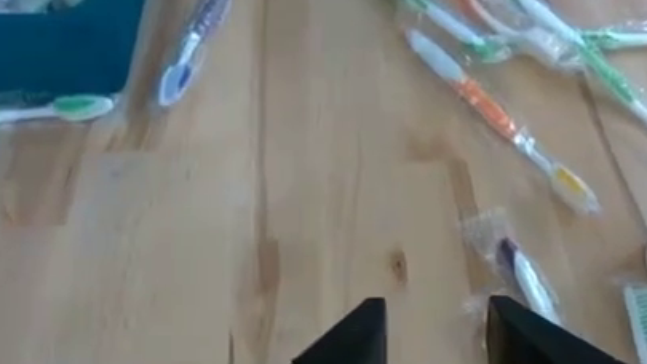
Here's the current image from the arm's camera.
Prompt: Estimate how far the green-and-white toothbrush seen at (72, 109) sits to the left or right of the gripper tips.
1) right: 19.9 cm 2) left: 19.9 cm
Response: 2) left: 19.9 cm

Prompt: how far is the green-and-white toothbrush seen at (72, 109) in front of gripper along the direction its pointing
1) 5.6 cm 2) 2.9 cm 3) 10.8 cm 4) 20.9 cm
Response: 4) 20.9 cm

